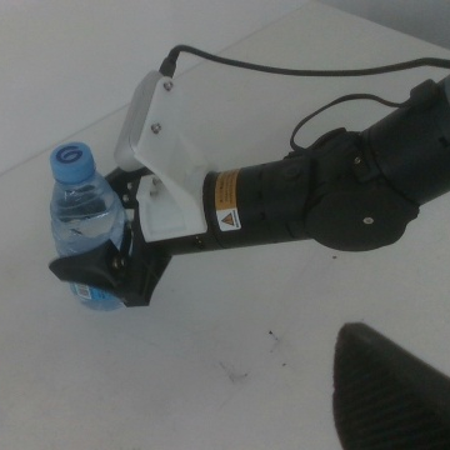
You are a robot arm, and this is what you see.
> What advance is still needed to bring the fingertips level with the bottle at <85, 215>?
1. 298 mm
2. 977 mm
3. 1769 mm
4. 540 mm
1
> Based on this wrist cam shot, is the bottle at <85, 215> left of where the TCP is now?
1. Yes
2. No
1
